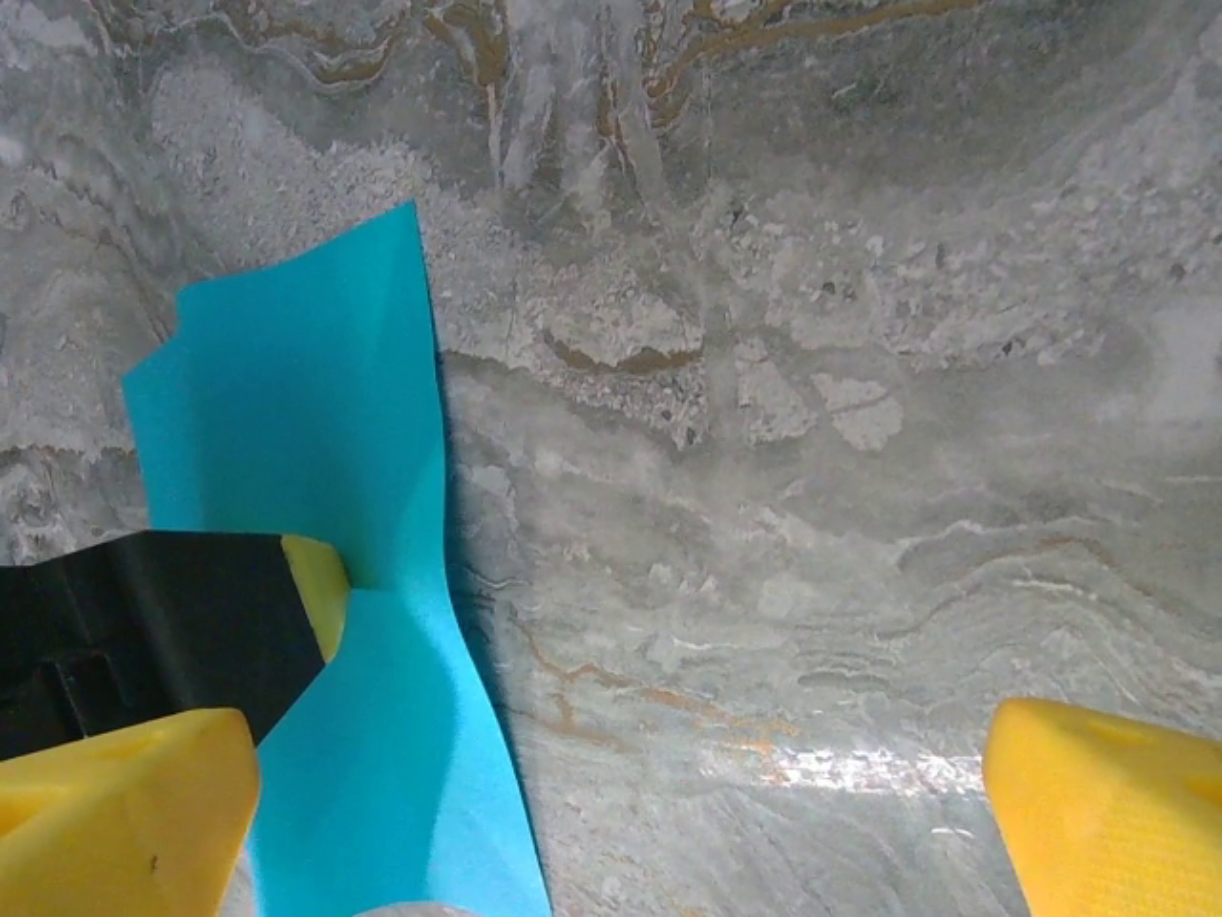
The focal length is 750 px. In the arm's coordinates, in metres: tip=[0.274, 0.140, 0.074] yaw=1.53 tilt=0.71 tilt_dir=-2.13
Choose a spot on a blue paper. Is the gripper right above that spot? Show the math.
Blue paper: at (287, 415)
Spot straight below the gripper: (808, 614)
Error right in the image ≈ -0.169 m
Error up in the image ≈ 0.035 m
Image right, in the arm's axes = (cos(yaw), sin(yaw)) = (cos(1.53), sin(1.53)) = (0.041, 0.999)
Image up, in the arm's axes = (-sin(yaw), cos(yaw)) = (-0.999, 0.041)
Move = error right × image right + error up × image up = -0.169 × (0.041, 0.999) + 0.035 × (-0.999, 0.041) = (-0.042, -0.167) m
New position = tip + move = (0.274, 0.140) + (-0.042, -0.167) = (0.232, -0.027) m
Distance to move = √((-0.042)² + (-0.167)²) = 0.172 m
Lined up (within 0.02 m)? 0.172 ≥ 0.02, so no
